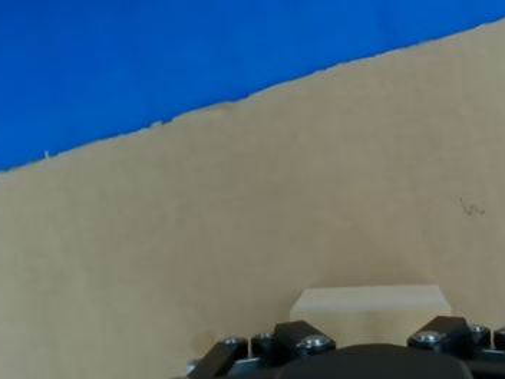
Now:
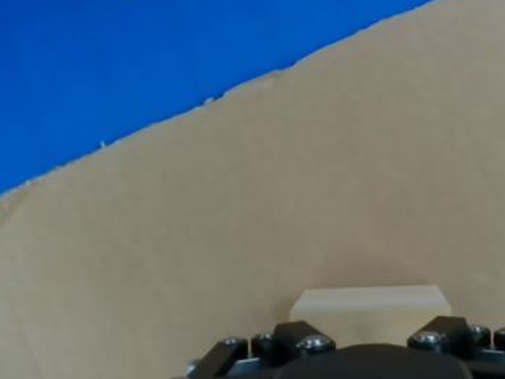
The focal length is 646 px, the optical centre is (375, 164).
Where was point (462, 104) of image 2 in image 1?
[410, 158]
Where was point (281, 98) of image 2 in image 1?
[230, 130]
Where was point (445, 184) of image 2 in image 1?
[382, 237]
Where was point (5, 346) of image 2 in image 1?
out of view
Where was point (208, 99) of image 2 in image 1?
[156, 123]
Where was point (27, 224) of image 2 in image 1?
out of view
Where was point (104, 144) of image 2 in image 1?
[48, 154]
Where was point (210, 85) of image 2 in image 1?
[160, 108]
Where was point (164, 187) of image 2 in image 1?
[102, 205]
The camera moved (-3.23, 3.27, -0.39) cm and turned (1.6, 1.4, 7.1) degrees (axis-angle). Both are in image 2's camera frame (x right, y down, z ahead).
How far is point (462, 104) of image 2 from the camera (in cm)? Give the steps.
In image 1: (410, 158)
Lens distortion: small
Corrected for the turn = (410, 158) rotated by (-1.6, -1.4, -7.1) degrees = (394, 173)
Shift in y = 173 − 104 = 69 px
Pixels from centre = 173 − 164 = 9 px
Depth = (focal length × move down − pixels from centre × move ahead) ÷ shift = (646 × 3.27 − 9 × (-0.39)) ÷ 69 = (2112.42 − (-3.51)) ÷ 69 = 2115.93 ÷ 69 = 30.7 cm
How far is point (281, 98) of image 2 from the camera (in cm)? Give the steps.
In image 1: (230, 130)
Lens distortion: small
Corrected for the turn = (230, 130) rotated by (-1.6, -1.4, -7.1) degrees = (211, 167)
Shift in x = 211 − 281 = -70 px
Pixels from centre = 211 − 375 = -164 px
Depth = (focal length × move right − pixels from centre × move ahead) ÷ shift = (646 × (-3.23) − (-164) × (-0.39)) ÷ (-70) = (-2086.58 − 63.96) ÷ (-70) = -2150.54 ÷ (-70) = 30.7 cm
